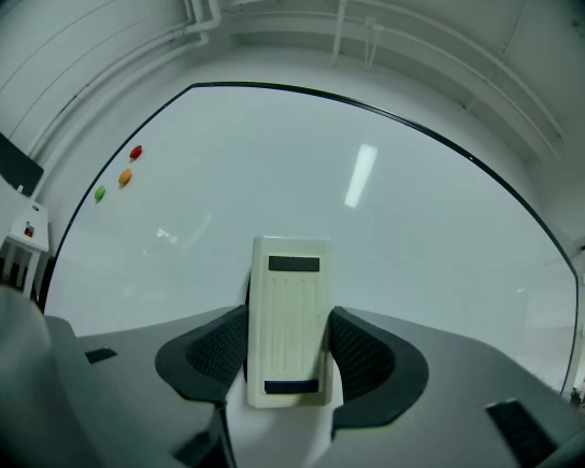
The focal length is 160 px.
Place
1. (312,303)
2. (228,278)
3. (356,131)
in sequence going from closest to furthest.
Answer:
(312,303) < (228,278) < (356,131)

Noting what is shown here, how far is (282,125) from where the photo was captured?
0.622 feet

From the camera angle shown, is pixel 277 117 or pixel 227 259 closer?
pixel 227 259

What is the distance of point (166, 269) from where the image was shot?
0.446 feet

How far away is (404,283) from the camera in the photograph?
0.116 m

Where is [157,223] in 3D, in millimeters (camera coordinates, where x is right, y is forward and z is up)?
(-154, 155, 11)

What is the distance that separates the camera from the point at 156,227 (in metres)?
0.153

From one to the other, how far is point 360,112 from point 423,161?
0.114m

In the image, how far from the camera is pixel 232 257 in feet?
0.444

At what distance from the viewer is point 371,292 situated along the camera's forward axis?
0.385 ft

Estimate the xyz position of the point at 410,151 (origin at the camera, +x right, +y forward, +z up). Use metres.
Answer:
(0.147, 0.161, 0.102)

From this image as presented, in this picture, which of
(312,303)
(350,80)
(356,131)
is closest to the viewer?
(312,303)

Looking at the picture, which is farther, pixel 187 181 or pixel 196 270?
pixel 187 181

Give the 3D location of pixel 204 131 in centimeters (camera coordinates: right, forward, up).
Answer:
(-13.4, 20.3, 15.3)

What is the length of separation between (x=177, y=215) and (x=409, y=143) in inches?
11.52

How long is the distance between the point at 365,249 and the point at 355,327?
0.247 feet

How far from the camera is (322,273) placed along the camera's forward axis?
9.7 cm

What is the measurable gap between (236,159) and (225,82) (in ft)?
0.966

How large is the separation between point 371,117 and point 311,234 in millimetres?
197

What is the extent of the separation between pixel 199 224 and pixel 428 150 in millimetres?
290

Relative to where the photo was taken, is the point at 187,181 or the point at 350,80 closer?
the point at 187,181

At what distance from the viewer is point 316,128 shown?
0.182 m

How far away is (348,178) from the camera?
153 millimetres
